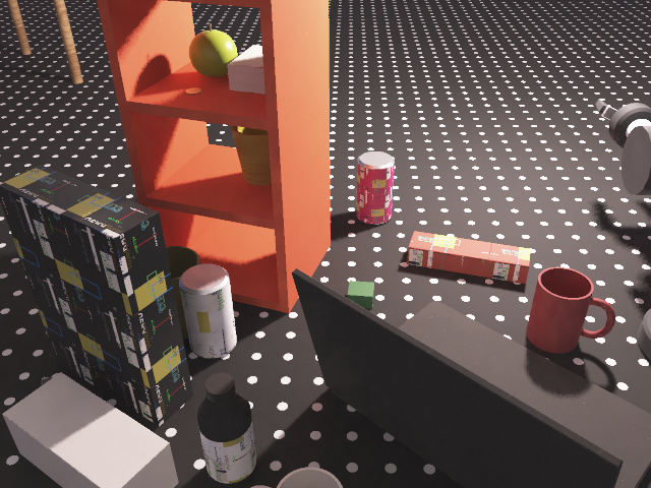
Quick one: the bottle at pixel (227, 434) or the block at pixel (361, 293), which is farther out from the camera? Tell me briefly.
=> The block, I'd say.
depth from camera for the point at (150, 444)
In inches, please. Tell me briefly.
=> That's 26.1 inches.
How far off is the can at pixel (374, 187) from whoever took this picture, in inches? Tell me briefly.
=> About 43.5 inches.
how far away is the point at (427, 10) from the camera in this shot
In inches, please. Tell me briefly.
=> It's 96.1 inches away.
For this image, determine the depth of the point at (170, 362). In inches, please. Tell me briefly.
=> Somewhere near 29.6 inches.
